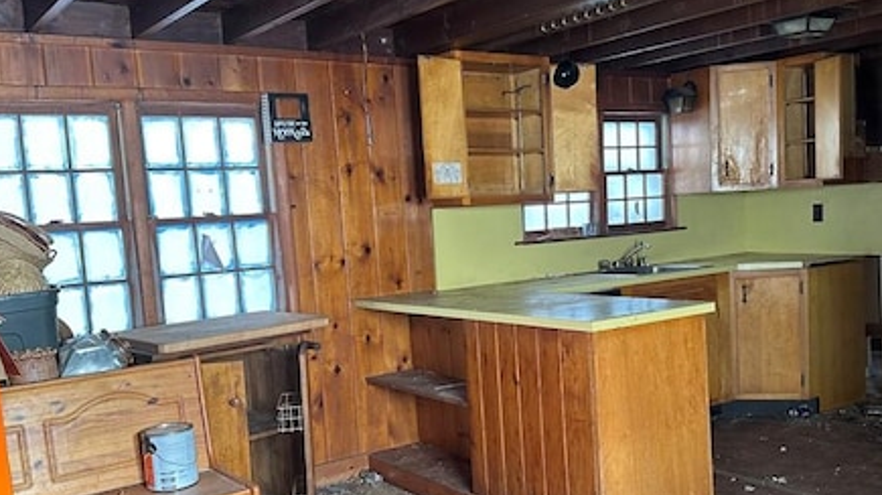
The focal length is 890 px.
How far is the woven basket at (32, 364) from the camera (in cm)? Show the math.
Edge pixels: (12, 358), (57, 358)
Actual size ≈ 15.2 cm
Size in the image = 57 - 12 = 45 px
Distance = focal length × actual size / size in the image = 890 × 15.2 / 45 = 300.6 cm
